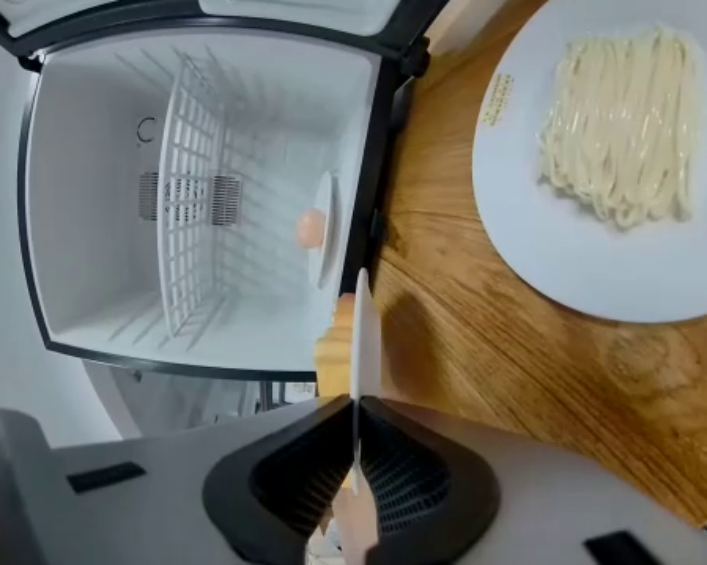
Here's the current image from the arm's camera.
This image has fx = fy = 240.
* **far object the point at (301, 123) vs the point at (564, 287):** the point at (301, 123)
* **the point at (270, 359) camera depth:** 11.8 in
* **depth at the point at (396, 476):** 3.0 in
* **the point at (452, 329) distance to camera:** 6.0 in
* **the point at (309, 164) camera range:** 16.1 in
